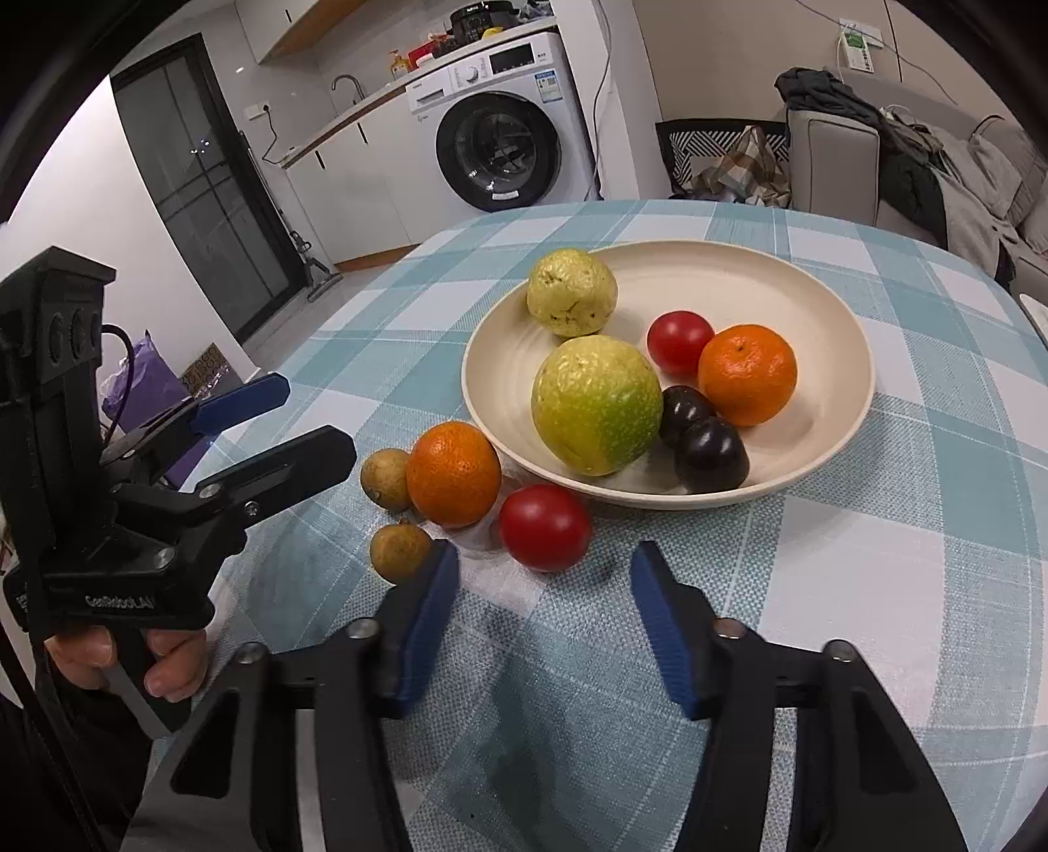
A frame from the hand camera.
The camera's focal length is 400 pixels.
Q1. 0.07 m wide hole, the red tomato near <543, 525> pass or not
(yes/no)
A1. Yes.

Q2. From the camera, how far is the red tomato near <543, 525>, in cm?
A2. 12.2 cm.

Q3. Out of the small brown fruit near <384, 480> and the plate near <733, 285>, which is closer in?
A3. The small brown fruit.

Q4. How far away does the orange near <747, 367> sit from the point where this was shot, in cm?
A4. 12.8 cm.

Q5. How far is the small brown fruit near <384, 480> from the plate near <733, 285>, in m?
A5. 0.219 m.

